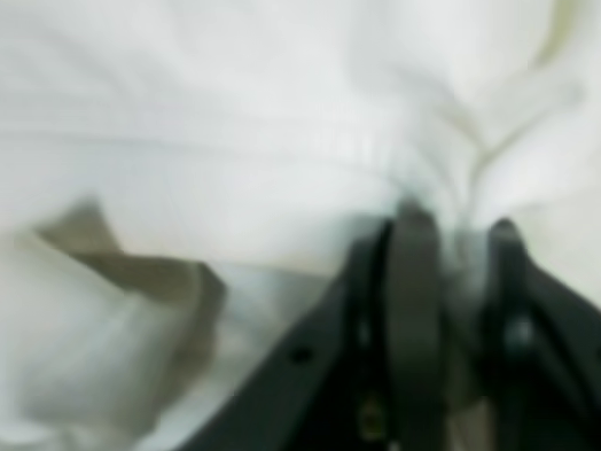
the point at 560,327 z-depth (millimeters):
81
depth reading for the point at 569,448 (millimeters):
74
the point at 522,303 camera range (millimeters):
88
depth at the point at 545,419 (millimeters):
81
